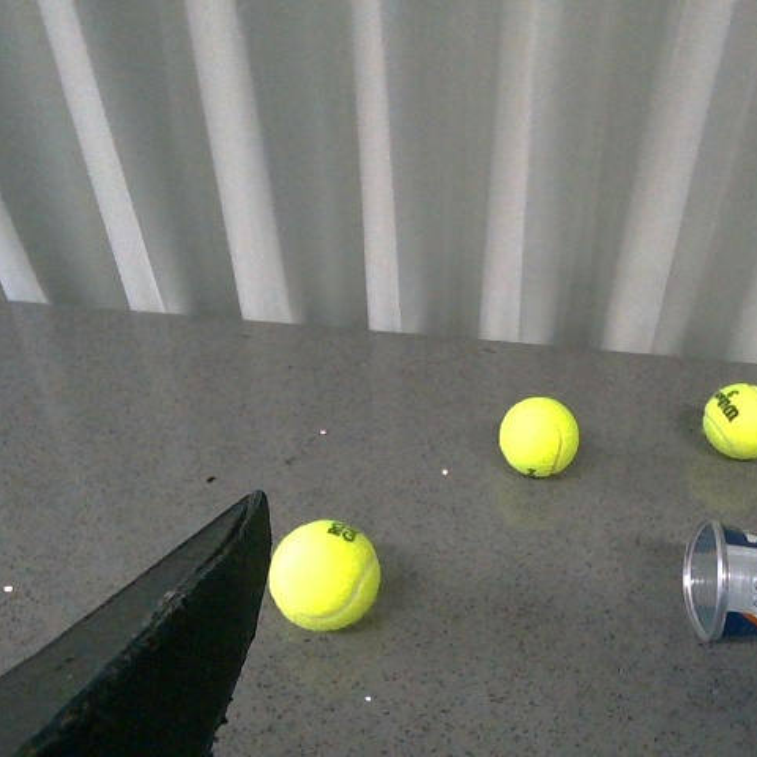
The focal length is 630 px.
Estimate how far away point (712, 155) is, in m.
0.62
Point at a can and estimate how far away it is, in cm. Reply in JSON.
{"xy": [737, 584], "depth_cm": 36.8}
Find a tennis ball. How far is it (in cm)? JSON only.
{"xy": [324, 568], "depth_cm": 37.0}
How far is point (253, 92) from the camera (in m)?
0.61
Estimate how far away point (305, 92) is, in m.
0.63
